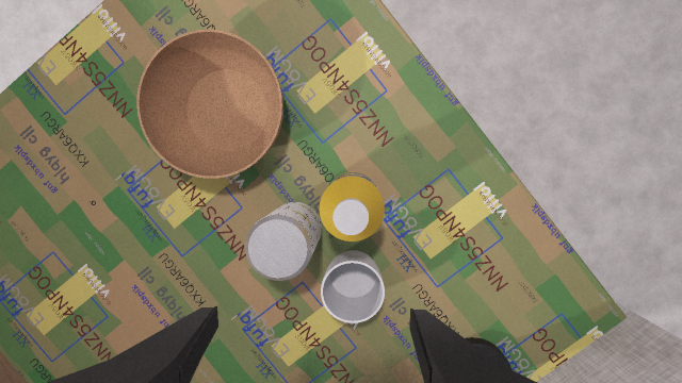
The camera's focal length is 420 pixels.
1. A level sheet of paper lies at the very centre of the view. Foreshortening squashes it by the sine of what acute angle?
85°
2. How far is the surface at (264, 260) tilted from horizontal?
0°
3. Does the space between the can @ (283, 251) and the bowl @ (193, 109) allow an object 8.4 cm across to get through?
no
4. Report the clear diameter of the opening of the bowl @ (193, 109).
15.3 cm
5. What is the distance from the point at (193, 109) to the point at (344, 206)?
27.2 cm
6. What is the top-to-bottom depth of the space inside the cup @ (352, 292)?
6.6 cm
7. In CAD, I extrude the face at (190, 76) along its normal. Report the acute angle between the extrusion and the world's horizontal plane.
39°
